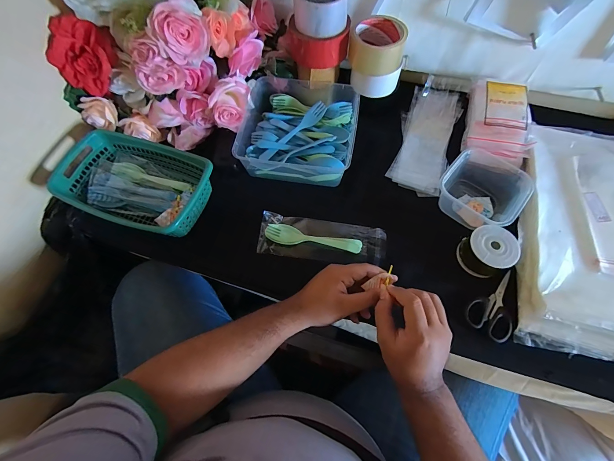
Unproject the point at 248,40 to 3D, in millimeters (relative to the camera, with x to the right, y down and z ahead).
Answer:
(-100, -325, 495)

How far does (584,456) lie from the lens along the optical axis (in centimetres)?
69.6

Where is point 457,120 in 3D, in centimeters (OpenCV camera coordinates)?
(29.4, -21.4, 56.5)

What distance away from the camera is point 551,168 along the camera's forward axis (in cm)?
48.1

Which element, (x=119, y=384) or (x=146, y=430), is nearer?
(x=146, y=430)

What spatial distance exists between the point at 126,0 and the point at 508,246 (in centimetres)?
67.2

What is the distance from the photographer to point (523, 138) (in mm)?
503

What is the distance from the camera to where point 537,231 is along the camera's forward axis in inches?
17.20

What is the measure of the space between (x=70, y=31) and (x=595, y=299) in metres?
0.869

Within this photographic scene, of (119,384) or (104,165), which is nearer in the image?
(119,384)

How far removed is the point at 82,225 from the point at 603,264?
0.844 metres

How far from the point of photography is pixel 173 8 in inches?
15.64

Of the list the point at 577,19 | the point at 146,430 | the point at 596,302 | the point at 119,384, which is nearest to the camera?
the point at 146,430

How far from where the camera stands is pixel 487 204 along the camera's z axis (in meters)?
0.497

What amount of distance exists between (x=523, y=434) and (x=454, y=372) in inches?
20.66

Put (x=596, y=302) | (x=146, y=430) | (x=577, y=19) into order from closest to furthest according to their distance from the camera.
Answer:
1. (x=146, y=430)
2. (x=596, y=302)
3. (x=577, y=19)

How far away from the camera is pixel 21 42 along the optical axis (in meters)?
0.470

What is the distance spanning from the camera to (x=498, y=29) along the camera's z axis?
0.491 metres

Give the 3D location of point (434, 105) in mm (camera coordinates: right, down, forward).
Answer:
(252, -246, 571)

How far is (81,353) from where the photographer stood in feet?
2.149

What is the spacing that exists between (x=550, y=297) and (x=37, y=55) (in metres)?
0.902

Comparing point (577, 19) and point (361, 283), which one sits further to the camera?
point (577, 19)

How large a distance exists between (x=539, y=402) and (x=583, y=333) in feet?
1.723
